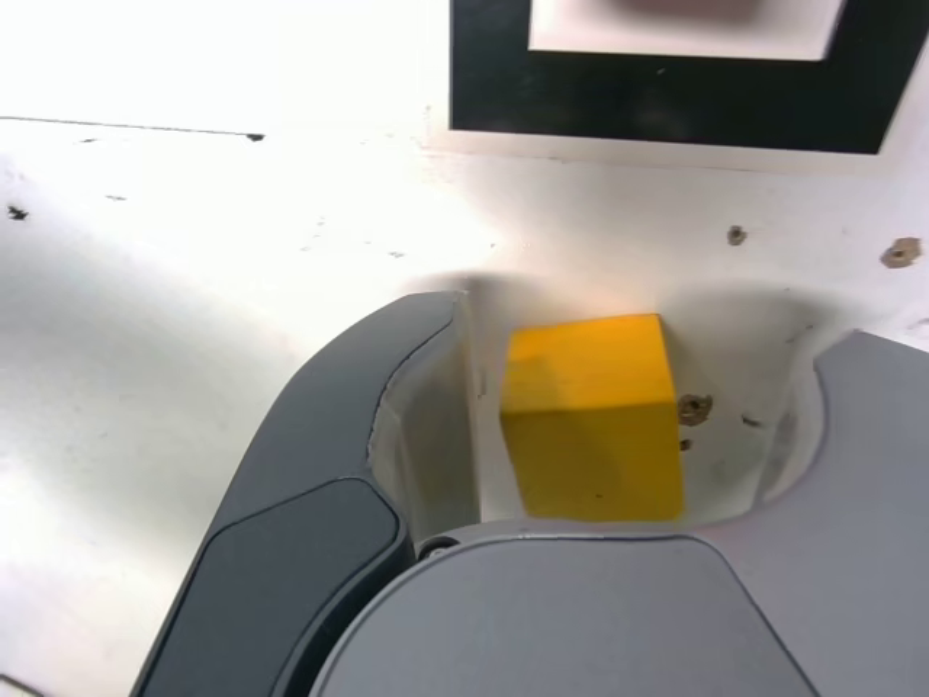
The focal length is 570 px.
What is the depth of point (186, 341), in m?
0.19
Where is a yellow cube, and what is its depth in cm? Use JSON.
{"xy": [588, 385], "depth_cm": 13.2}
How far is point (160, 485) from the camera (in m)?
0.24
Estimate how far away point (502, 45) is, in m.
0.13
